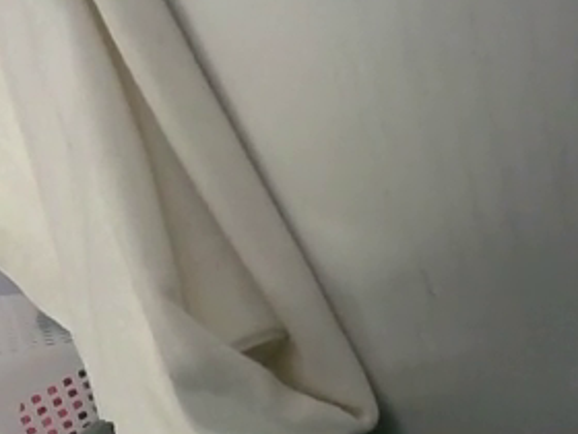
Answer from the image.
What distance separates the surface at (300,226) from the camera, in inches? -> Its depth is about 5.3 in.
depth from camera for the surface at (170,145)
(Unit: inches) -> Approximately 5.7 in.
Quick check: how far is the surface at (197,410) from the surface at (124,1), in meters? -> Somewhere around 0.073 m.
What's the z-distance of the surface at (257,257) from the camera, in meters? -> 0.135 m from the camera.
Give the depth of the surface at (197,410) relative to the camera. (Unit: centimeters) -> Maybe 13.3 cm.
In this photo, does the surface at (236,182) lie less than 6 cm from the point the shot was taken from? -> no
